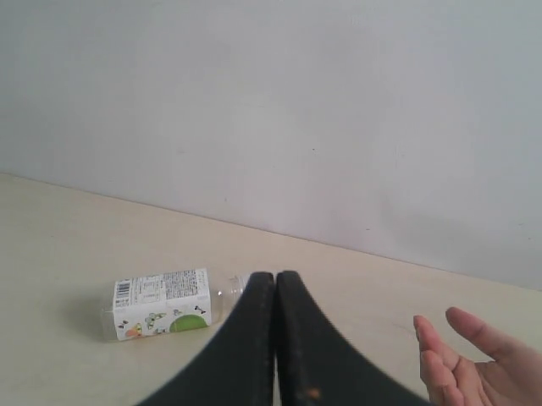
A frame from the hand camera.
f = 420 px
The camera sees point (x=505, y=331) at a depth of 21 inches.
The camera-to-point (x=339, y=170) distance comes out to 24 inches.
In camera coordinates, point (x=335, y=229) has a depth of 26 inches.
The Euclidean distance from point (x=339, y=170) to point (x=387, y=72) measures 6 inches.
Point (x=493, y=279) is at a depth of 24 inches.
